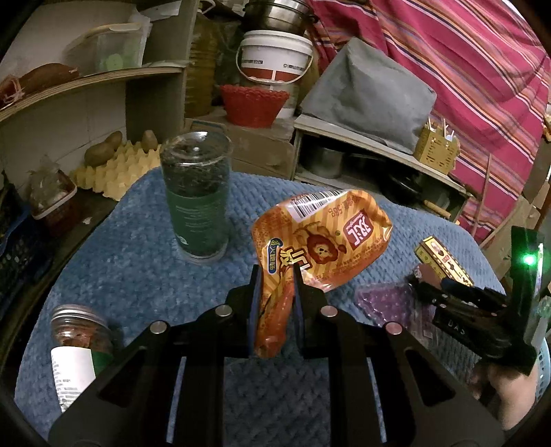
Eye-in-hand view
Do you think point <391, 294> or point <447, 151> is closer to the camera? Looking at point <391, 294> and point <447, 151>, what sits nearer the lens is point <391, 294>.
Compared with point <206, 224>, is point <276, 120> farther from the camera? Yes.
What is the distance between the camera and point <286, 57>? The depth of point <286, 57> is 24.9 inches.
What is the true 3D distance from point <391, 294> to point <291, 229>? A straight line from point <391, 294> to point <291, 229> would be 7.0 inches long.
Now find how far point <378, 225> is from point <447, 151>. The distance of point <447, 151> from point <378, 225> is about 31.0 inches.
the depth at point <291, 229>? The estimated depth of point <291, 229> from the camera is 4.6 inches.
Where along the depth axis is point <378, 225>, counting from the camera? Looking through the camera, point <378, 225> is about 4.6 inches away.
